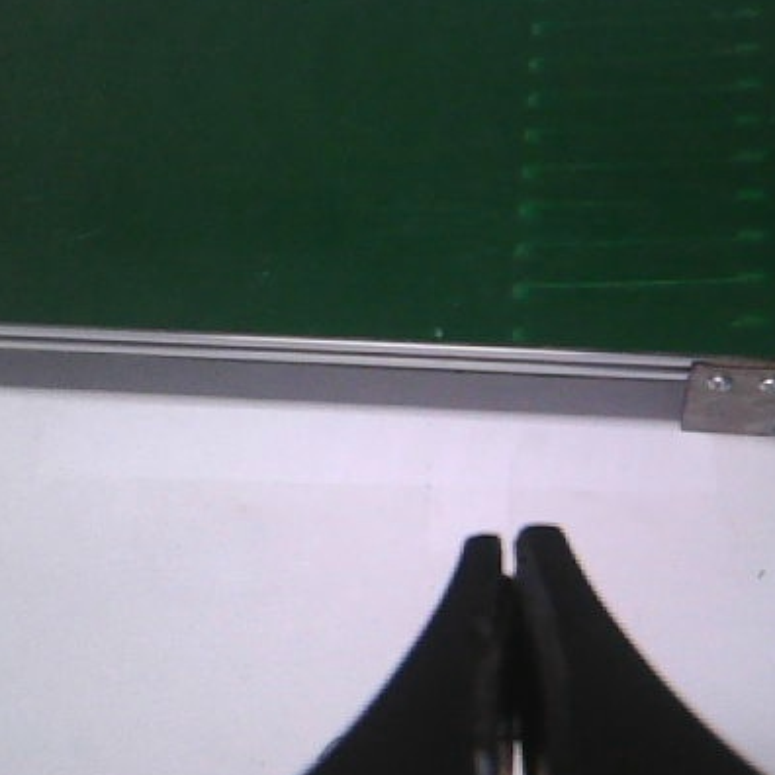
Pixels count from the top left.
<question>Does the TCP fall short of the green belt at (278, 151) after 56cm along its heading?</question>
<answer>No.</answer>
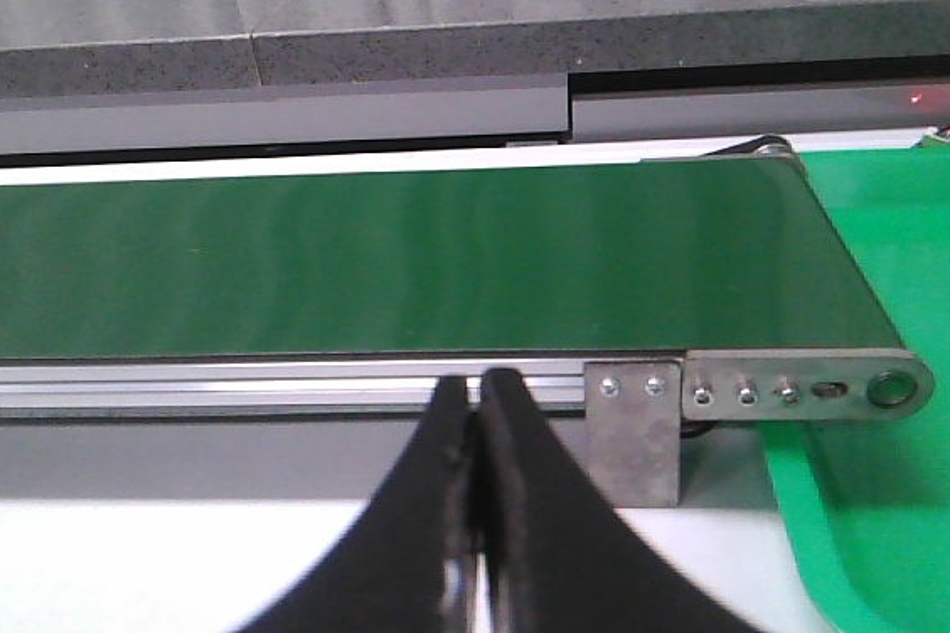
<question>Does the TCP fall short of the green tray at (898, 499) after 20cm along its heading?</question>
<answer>No.</answer>
